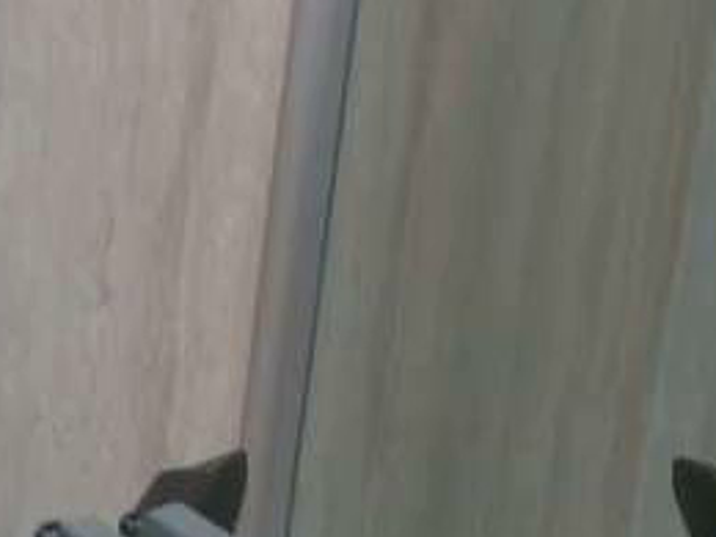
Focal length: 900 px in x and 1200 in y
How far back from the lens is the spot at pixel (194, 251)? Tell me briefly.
Looks like 67.7 cm.
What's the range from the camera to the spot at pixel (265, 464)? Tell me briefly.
Approximately 72.0 cm.
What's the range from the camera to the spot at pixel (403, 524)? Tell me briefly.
Around 68.2 cm.
